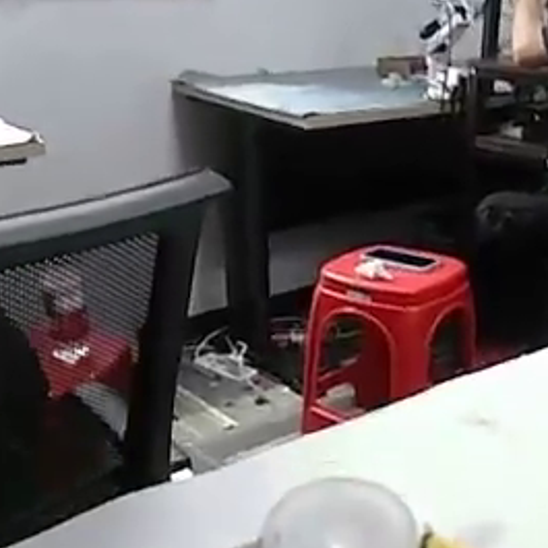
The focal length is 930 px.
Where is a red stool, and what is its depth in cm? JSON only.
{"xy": [404, 292], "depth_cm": 177.6}
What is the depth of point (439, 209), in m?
2.468
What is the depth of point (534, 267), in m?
2.045
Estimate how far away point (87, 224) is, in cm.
50.8
